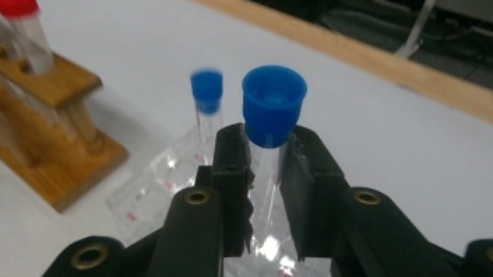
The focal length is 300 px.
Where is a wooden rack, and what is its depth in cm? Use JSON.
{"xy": [20, 109], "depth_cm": 28.1}
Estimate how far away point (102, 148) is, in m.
0.246
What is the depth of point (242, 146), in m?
0.087
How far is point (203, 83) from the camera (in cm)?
14.8
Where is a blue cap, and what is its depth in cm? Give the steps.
Pixel: (207, 79)
Endpoints: (205, 70), (205, 114)
Apparent size = 114 - 70 = 44 px
True size ≈ 2.2 cm
Distance from the camera = focal length · true size / apparent size = 300 · 2.2 / 44 = 15.0 cm
